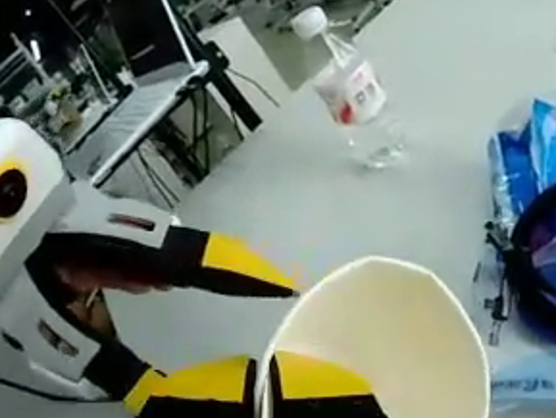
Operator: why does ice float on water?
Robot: Ice is less dense than liquid water because its molecules spread out when they freeze.
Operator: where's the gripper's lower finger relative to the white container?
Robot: The lower yellow and black finger reaches inside the white container.
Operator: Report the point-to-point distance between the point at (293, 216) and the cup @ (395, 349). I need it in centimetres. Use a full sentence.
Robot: Measured point to point, the point at (293, 216) and the cup @ (395, 349) are 33.4 centimetres apart.
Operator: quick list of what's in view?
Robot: Clear bottle, white cup-like container, yellow-black gripper, blue packaging, table
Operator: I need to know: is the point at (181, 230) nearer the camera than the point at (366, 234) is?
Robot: Yes
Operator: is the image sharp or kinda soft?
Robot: It's fairly soft and blurry, with little fine detail.
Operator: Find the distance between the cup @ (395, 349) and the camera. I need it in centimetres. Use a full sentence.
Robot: The image puts the cup @ (395, 349) at a depth of 11.4 centimetres.
